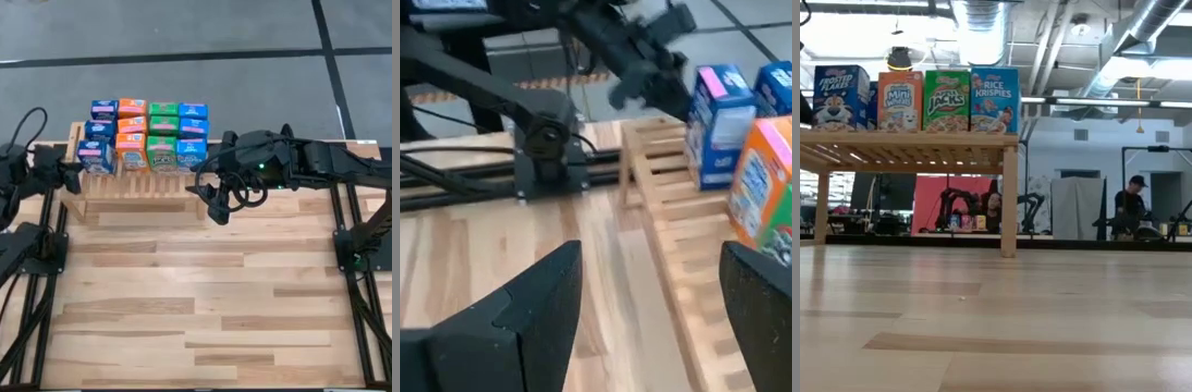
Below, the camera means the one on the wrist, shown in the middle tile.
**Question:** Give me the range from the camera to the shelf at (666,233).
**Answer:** Approx. 388 millimetres

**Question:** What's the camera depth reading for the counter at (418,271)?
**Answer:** Approx. 563 millimetres

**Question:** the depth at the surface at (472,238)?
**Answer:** Approx. 602 millimetres

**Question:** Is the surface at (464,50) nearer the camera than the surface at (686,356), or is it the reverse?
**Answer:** The surface at (686,356)

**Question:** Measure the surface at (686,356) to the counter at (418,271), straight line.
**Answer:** Approx. 399 millimetres

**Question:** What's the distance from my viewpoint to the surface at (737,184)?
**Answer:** Approx. 368 millimetres

